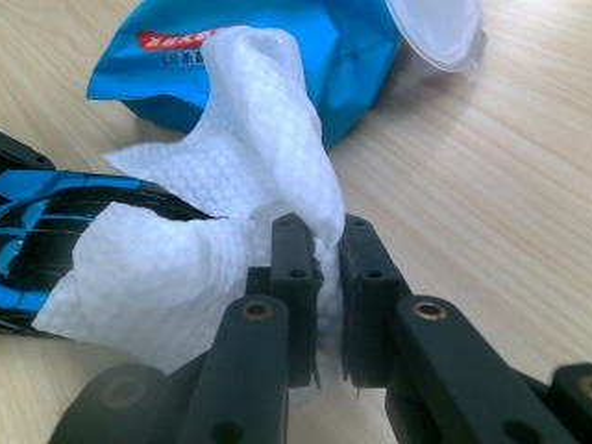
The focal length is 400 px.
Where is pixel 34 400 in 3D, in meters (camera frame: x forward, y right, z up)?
(0.137, -0.092, -0.063)

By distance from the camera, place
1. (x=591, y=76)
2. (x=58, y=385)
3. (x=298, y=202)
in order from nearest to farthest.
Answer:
(x=298, y=202) → (x=58, y=385) → (x=591, y=76)

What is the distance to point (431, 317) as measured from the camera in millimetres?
68

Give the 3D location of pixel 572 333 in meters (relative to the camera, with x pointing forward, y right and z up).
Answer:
(0.138, 0.093, -0.038)

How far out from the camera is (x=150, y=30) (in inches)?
6.82

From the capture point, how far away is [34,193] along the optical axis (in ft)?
0.535

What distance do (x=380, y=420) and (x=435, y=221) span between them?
3.21 inches

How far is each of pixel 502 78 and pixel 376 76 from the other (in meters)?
0.081

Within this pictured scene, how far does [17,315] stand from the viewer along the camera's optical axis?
0.134 meters

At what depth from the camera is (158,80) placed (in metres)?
0.176

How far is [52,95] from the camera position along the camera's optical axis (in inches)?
9.56

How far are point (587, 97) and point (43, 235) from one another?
25.1 centimetres

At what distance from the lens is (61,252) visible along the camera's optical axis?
0.132 m

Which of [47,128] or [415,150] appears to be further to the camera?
[47,128]

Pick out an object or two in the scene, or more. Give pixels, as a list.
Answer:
- wipe (197, 250)

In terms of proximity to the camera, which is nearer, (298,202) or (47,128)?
(298,202)

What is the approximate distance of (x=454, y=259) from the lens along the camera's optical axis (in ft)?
0.515

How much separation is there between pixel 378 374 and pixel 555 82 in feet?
0.676
